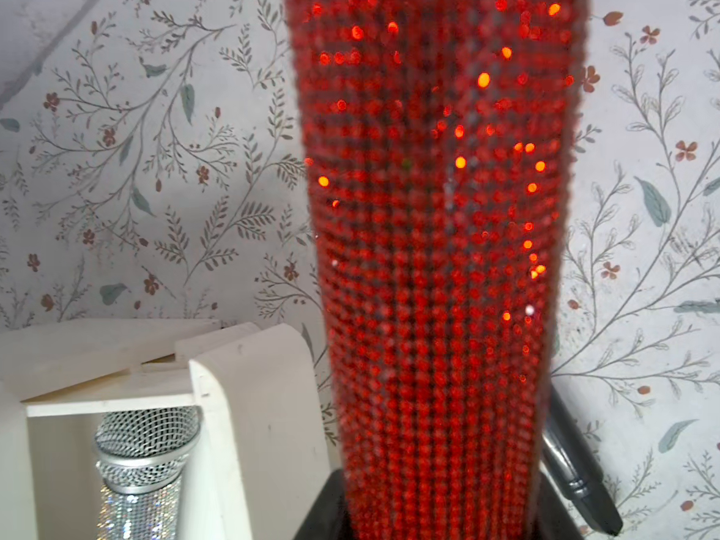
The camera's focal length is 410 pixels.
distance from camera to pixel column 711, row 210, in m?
Approx. 0.229 metres.
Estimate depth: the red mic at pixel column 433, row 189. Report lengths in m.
Approx. 0.051 metres.
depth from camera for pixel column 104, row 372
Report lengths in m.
Approx. 0.286 metres.
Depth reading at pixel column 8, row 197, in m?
Approx. 0.484 metres.
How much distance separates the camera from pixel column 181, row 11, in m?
Approx. 0.388 metres.
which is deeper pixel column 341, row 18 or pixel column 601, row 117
Pixel column 601, row 117.
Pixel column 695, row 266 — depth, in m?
Approx. 0.235 metres.
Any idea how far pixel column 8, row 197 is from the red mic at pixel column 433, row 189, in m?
Approx. 0.560 metres.
